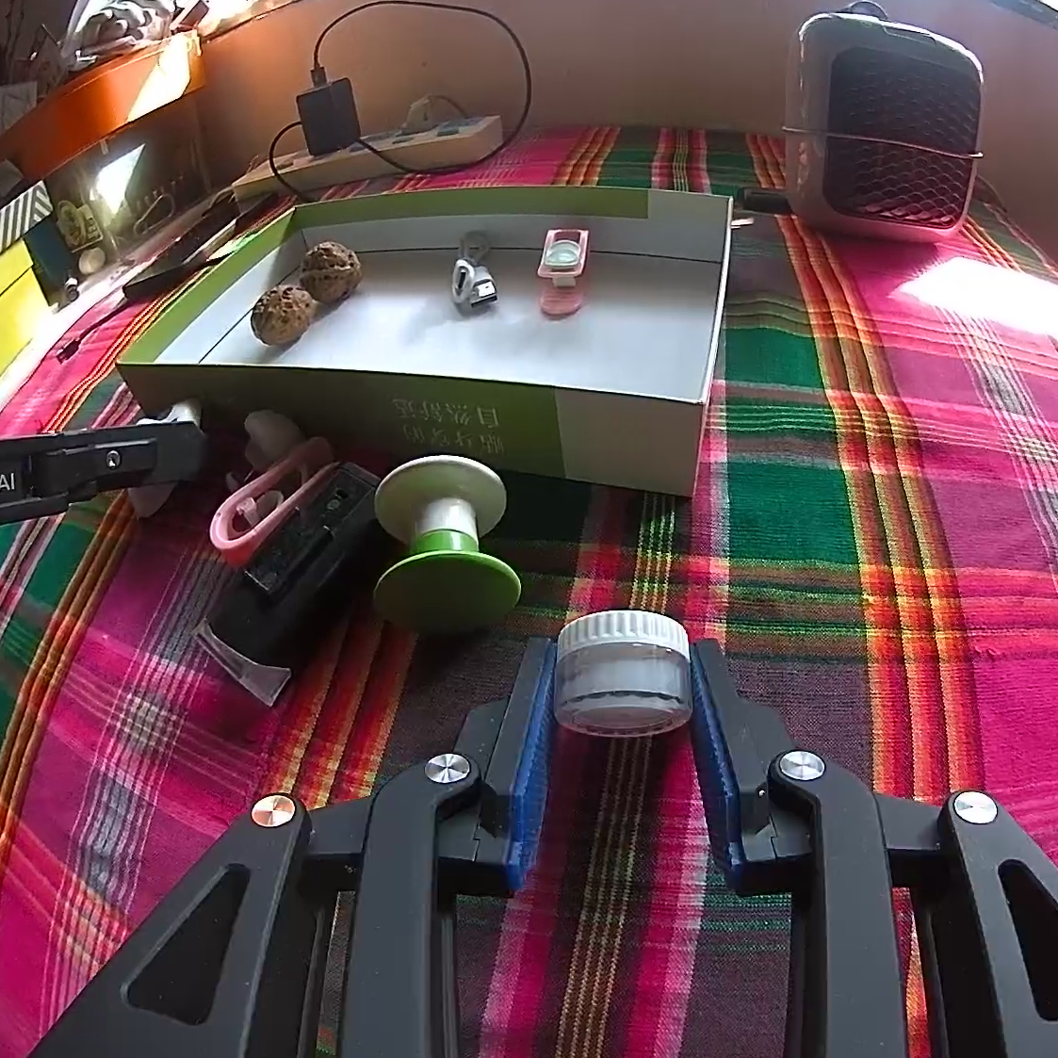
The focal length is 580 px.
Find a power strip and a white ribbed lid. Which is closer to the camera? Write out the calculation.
Power strip: pixel (449, 145), depth ≈ 37.5 cm
White ribbed lid: pixel (607, 626), depth ≈ 11.0 cm
Depths: 11.0 < 37.5
Closer: white ribbed lid
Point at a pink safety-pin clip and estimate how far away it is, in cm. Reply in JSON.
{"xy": [255, 506], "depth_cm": 14.7}
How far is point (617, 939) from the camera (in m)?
0.093
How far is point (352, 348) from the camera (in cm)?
21.9
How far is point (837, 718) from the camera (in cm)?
12.2
